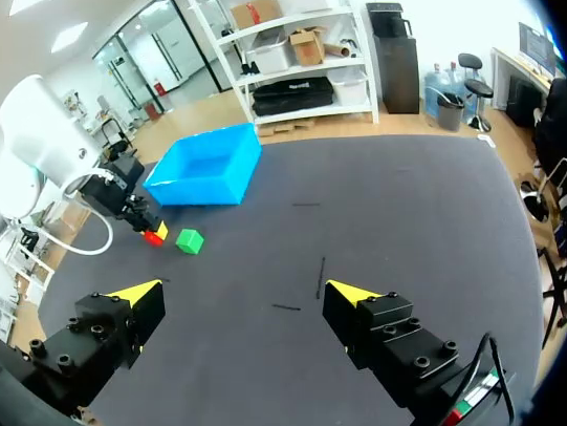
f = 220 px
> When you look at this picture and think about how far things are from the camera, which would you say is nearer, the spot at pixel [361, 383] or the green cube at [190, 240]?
the spot at pixel [361, 383]
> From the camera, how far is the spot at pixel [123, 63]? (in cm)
about 274.9 cm
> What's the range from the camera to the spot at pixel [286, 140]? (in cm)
about 179.7 cm
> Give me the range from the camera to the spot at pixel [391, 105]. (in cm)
about 159.9 cm
